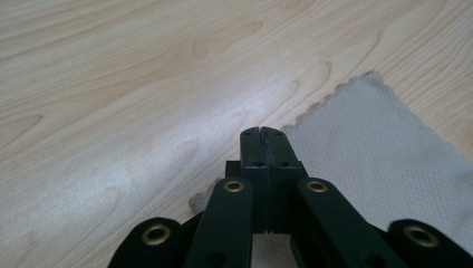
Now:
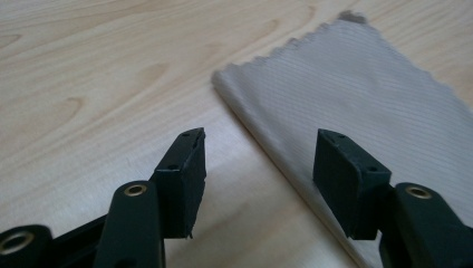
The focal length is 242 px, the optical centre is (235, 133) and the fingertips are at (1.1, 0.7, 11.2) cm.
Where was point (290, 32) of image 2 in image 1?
[311, 94]
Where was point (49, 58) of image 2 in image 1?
[78, 141]
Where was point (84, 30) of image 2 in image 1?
[108, 104]
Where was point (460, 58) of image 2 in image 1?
[462, 112]
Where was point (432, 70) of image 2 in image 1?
[439, 128]
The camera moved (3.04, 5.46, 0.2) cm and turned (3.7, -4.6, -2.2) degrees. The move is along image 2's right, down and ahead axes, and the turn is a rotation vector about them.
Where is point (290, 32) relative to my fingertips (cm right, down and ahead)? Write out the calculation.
In image 1: (311, 94)
Lens distortion: small
Corrected for the turn = (311, 94) rotated by (-3.7, 4.6, 2.2) degrees = (333, 112)
Shift in y = 112 - 32 = 80 px
Pixels from centre = 112 - 133 = -21 px
Depth = (focal length * move down - pixels from centre * move ahead) / shift = (242 * 5.46 - (-21) * 0.2) / 80 = (1321.32 - (-4.2)) / 80 = 1325.52 / 80 = 16.6 cm
Right of the camera = (x - centre x) * depth / focal length = (290 - 235) * 16.6 / 242 = 3.8 cm
Down from the camera = (y - centre y) * depth / focal length = (32 - 133) * 16.6 / 242 = -6.9 cm
From the fingertips = (right, down, depth) - fingertips = (3.8, -6.9, 16.6) - (1.1, 0.7, 11.2) = (2.7, -7.6, 5.4) cm
Is that point where the fingertips would close? no
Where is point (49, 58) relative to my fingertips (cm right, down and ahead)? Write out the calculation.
In image 1: (78, 141)
Lens distortion: small
Corrected for the turn = (78, 141) rotated by (-3.7, 4.6, 2.2) degrees = (103, 151)
Shift in y = 151 - 58 = 93 px
Pixels from centre = 151 - 133 = 18 px
Depth = (focal length * move down - pixels from centre * move ahead) / shift = (242 * 5.46 - 18 * 0.2) / 93 = (1321.32 - 3.6) / 93 = 1317.72 / 93 = 14.2 cm
Right of the camera = (x - centre x) * depth / focal length = (49 - 235) * 14.2 / 242 = -10.9 cm
Down from the camera = (y - centre y) * depth / focal length = (58 - 133) * 14.2 / 242 = -4.4 cm
From the fingertips = (right, down, depth) - fingertips = (-10.9, -4.4, 14.2) - (1.1, 0.7, 11.2) = (-12.0, -5.1, 3.0) cm
Is that point where the fingertips would close? no
